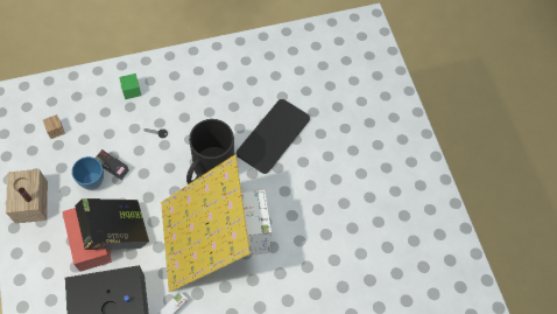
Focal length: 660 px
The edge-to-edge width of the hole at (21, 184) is 1.1 in.
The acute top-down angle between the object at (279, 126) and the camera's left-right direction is 55 deg.
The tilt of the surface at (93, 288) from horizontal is 0 deg.
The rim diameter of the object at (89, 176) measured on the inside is 2.0 in.
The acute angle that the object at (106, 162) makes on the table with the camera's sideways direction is 33 deg.
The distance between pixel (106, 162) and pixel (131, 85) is 6.5 in.
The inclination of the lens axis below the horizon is 64 deg.
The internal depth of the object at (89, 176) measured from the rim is 1.8 in.
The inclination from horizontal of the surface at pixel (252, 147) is 0 deg.
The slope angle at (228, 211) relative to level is 49 deg.
